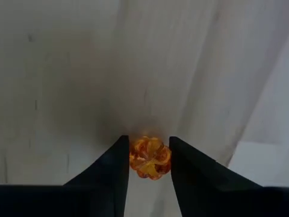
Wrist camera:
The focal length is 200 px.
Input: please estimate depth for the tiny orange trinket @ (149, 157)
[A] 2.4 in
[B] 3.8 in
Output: [B] 3.8 in
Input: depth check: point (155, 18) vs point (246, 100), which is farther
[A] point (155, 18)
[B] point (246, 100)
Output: [B] point (246, 100)
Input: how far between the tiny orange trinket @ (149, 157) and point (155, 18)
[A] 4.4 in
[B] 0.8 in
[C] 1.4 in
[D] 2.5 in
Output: [D] 2.5 in
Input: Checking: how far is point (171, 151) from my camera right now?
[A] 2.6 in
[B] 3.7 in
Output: [B] 3.7 in
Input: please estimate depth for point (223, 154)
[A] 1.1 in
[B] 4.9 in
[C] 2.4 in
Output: [B] 4.9 in
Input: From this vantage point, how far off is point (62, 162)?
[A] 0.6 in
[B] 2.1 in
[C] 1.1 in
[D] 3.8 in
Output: [D] 3.8 in
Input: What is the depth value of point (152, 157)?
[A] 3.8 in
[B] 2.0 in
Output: [A] 3.8 in
